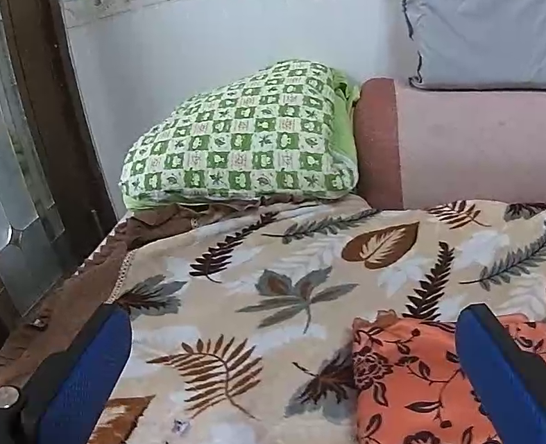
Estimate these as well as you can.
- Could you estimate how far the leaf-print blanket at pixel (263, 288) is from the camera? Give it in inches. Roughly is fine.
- 27 in
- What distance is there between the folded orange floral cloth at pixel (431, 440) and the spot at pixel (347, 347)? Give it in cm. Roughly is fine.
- 21 cm
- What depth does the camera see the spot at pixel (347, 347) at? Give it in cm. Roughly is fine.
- 56 cm
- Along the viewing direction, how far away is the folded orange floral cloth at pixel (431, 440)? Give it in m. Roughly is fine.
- 0.36 m
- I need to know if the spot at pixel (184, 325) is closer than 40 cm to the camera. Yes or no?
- no
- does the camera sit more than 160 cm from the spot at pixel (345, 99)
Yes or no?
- no
